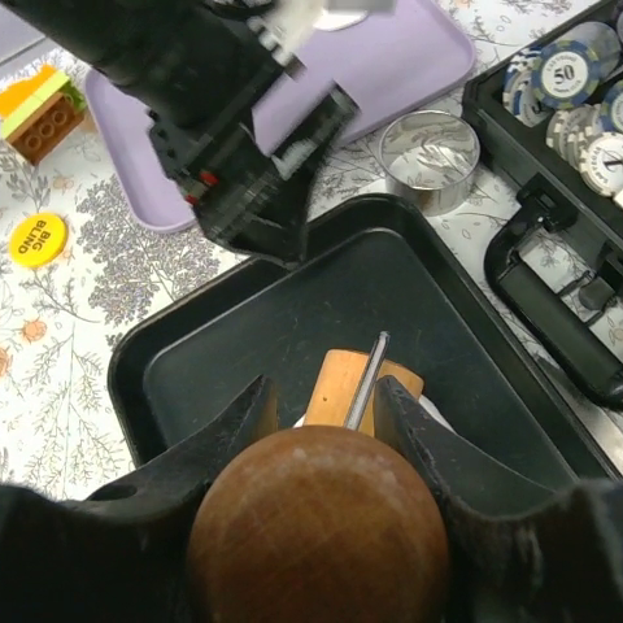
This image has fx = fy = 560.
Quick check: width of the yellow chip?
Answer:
2.0 inches
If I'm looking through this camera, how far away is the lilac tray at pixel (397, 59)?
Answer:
18.7 inches
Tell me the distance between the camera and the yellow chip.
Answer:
18.2 inches
